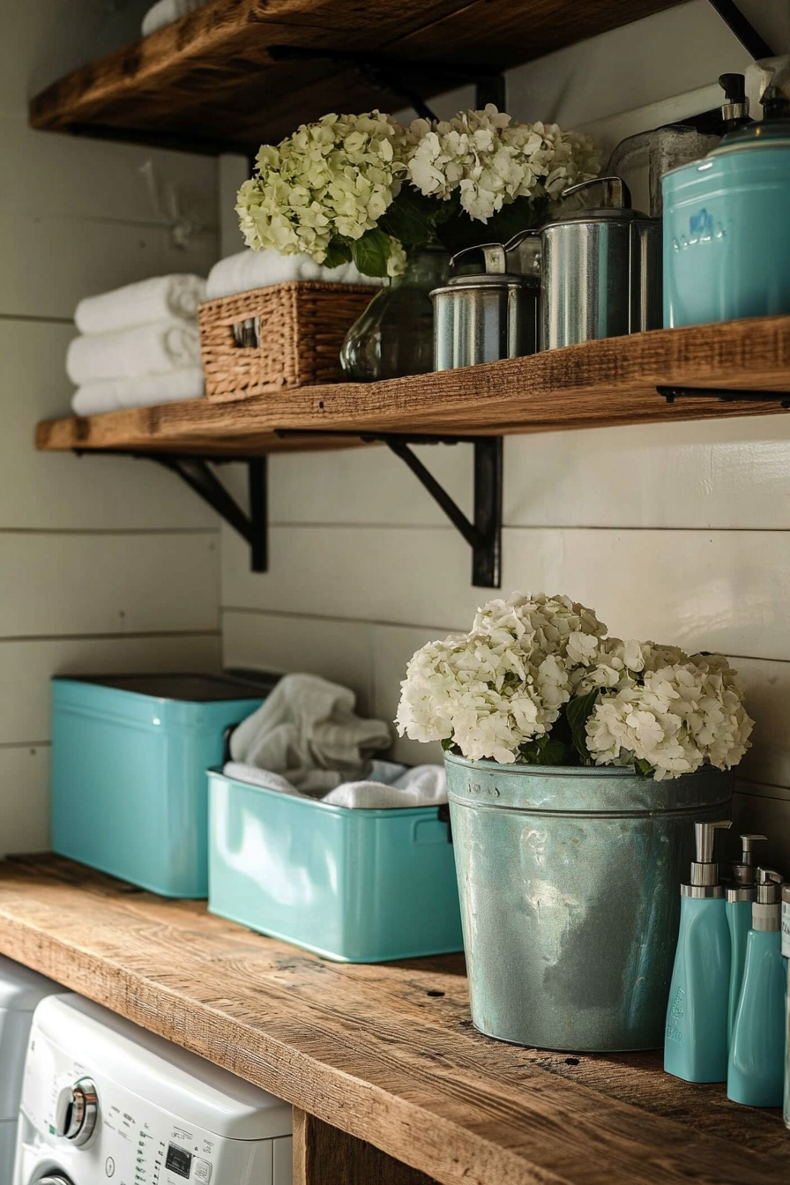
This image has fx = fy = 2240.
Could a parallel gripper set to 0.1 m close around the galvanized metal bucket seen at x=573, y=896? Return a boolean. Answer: false
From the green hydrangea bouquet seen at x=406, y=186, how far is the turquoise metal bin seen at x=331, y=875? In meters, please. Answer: The distance is about 0.66 m.
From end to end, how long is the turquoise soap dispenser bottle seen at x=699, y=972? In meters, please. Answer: Best guess, 0.21 m.
